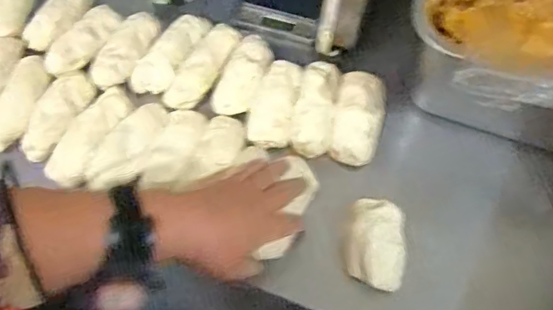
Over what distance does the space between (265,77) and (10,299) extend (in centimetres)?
34.8

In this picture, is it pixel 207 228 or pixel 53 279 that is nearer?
pixel 53 279

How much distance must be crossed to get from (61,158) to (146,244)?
0.213 meters

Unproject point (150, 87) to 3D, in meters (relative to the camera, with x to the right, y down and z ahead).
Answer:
(-0.148, -0.080, 0.646)

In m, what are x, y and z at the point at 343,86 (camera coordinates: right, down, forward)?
(0.076, -0.078, 0.625)

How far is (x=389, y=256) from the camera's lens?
53.4 centimetres

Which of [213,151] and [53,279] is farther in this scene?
[213,151]

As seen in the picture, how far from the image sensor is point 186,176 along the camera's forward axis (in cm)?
58.3

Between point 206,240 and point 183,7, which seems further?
point 183,7

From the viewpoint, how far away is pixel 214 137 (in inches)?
23.83

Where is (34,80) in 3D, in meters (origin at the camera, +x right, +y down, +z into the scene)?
(-0.279, -0.085, 0.634)

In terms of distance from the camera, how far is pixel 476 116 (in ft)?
2.047

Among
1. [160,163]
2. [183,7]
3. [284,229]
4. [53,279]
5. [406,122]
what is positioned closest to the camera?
[53,279]

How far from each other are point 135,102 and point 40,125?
10.5 centimetres

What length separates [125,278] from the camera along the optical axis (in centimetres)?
44.2

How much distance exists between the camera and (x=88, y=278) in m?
0.434

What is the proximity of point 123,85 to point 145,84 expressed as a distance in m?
0.026

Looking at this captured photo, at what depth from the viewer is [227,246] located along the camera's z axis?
1.577ft

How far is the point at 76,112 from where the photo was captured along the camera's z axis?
62.8cm

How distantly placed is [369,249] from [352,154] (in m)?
0.116

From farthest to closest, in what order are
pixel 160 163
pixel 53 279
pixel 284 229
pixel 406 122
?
pixel 406 122 → pixel 160 163 → pixel 284 229 → pixel 53 279

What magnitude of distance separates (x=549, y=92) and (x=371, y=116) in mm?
201

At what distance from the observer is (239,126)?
617mm
